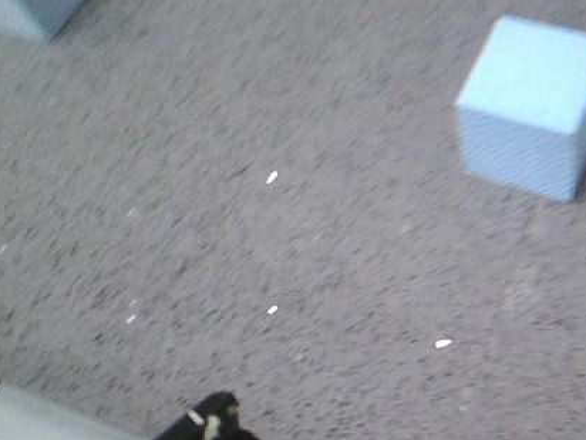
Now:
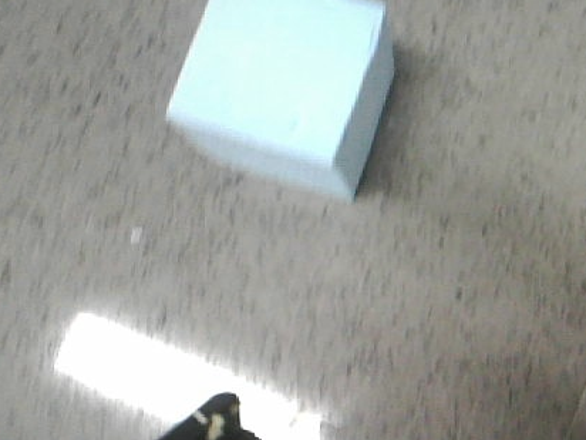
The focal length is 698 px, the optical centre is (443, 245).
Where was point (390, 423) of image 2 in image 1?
[352, 321]
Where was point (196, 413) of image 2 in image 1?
on the gripper
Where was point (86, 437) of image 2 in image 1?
[121, 352]
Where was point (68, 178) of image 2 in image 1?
[125, 183]
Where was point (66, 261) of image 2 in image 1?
[118, 235]
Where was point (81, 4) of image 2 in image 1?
[143, 82]
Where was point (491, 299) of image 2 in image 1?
[429, 228]
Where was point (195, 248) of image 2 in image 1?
[209, 217]
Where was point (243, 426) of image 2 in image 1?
on the gripper
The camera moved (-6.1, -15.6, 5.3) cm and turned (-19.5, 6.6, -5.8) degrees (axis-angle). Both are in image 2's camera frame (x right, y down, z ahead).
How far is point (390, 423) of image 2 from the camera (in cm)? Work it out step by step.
In image 1: (352, 321)
Lens distortion: small
Without the rotation = (352, 321) rotated by (19.5, -6.6, 5.8) degrees = (270, 65)
Parallax in y = 65 - 423 = -358 px
Pixels from centre = 65 - 245 = -180 px
Depth = (focal length * move down - pixels from centre * move ahead) / parallax = (698 * (-15.6) - (-180) * 5.3) / (-358) = (-10888.8 - (-954)) / (-358) = -9934.8 / (-358) = 27.8 cm
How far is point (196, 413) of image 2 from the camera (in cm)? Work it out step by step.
In image 1: it moves with the camera, so can't triangulate
Depth ~ 10.5 cm
